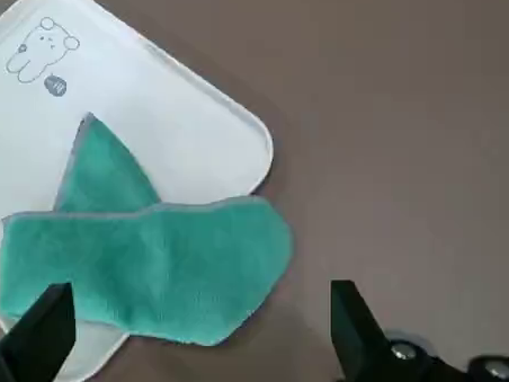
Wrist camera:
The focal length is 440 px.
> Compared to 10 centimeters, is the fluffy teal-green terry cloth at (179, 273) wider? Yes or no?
No
